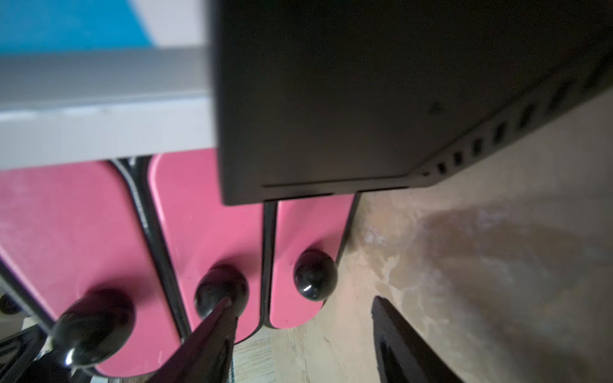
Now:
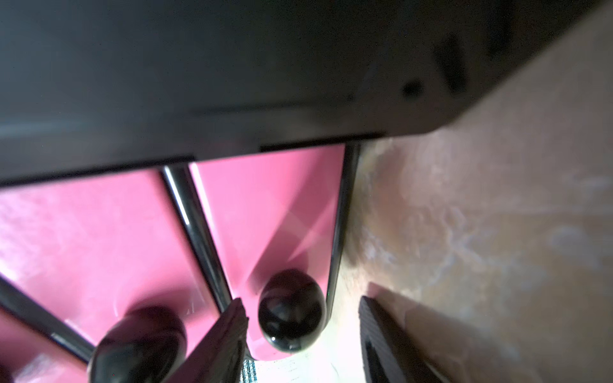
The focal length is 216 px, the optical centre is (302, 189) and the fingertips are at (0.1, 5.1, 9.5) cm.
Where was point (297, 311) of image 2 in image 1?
[320, 274]
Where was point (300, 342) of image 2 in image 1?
[320, 292]
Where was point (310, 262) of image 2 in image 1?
[324, 245]
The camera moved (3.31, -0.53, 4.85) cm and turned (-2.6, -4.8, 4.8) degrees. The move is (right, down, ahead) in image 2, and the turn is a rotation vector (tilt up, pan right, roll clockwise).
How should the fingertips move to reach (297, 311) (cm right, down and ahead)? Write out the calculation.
Match in image 1: (320, 274)
Lens distortion: small
With the camera's turn undone = (320, 274) rotated by (2.6, 4.8, -4.8) degrees = (345, 261)
Shift in y = 261 - 311 = -50 px
Pixels from centre = 261 - 189 = 72 px
Depth = (focal length × move down - pixels from centre × move ahead) / shift = (216 × (-0.53) - 72 × 4.85) / (-50) = (-114.48 - 349.2) / (-50) = -463.68 / (-50) = 9.3 cm
Right of the camera ≈ -0.2 cm
Down from the camera ≈ 4.9 cm
From the fingertips = (right, down, depth) - fingertips = (-0.2, 4.9, 9.3) - (0.1, 5.1, 9.5) = (-0.3, -0.2, -0.2) cm
Is that point where the fingertips would close? yes
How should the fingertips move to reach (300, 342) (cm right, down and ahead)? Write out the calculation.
Match in image 1: (320, 292)
Lens distortion: small
With the camera's turn undone = (320, 292) rotated by (2.6, 4.8, -4.8) degrees = (346, 279)
Shift in y = 279 - 342 = -63 px
Pixels from centre = 279 - 189 = 90 px
Depth = (focal length × move down - pixels from centre × move ahead) / shift = (216 × (-0.53) - 90 × 4.85) / (-63) = (-114.48 - 436.5) / (-63) = -550.98 / (-63) = 8.7 cm
Right of the camera ≈ -0.1 cm
Down from the camera ≈ 5.8 cm
From the fingertips = (right, down, depth) - fingertips = (-0.1, 5.8, 8.7) - (0.1, 5.1, 9.5) = (-0.2, 0.7, -0.8) cm
Is that point where the fingertips would close? yes
